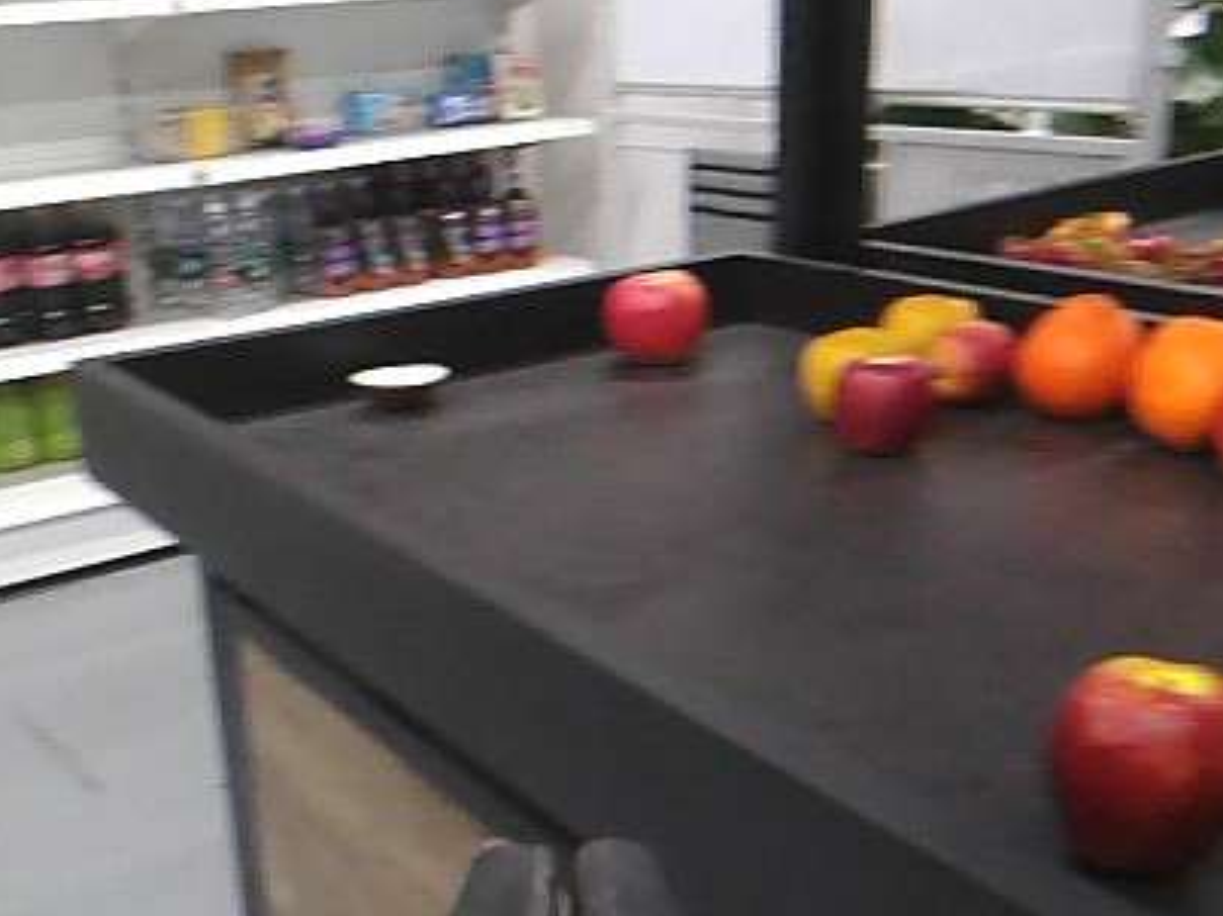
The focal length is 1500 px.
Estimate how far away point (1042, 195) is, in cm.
178.5
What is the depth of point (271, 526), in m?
0.91
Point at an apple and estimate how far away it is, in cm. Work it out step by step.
Position in the image: (1157, 741)
Opposite edges: (1156, 659), (1156, 875)
Apparent size = 875 − 659 = 216 px
Actual size ≈ 8.0 cm
Depth = focal length × actual size / apparent size = 1500 × 8.0 / 216 = 55.6 cm
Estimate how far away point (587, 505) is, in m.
1.04
